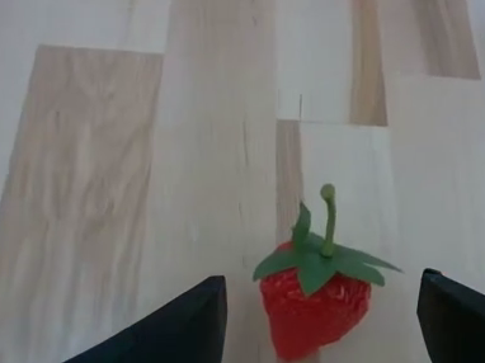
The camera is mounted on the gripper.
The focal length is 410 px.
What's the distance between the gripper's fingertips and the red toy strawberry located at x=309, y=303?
0.2 inches
